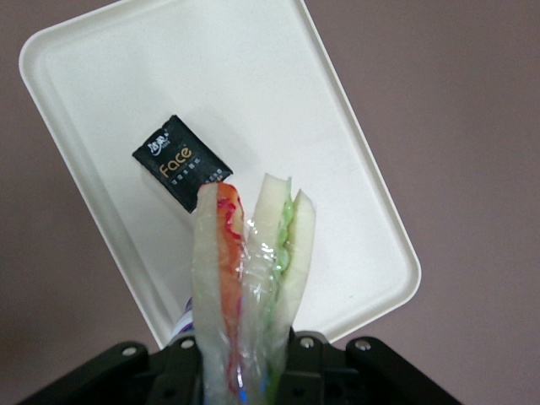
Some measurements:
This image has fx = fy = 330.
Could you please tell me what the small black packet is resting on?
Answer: On the white tray
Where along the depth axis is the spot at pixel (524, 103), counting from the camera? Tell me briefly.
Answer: Maybe 14.3in.
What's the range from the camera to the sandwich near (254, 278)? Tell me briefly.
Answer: Estimated at 4.8in.
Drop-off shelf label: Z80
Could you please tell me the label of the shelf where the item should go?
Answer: Z80
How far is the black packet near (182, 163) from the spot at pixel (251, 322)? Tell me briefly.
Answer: Straight line: 8.0in.
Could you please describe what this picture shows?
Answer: A gripper holds a sandwich in clear plastic wrapping above a white tray with a small black packet on it, all over a plain brownish surface.
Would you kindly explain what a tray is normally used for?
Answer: It is normally used for holding or carrying items such as food.
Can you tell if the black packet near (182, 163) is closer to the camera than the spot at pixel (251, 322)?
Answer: no
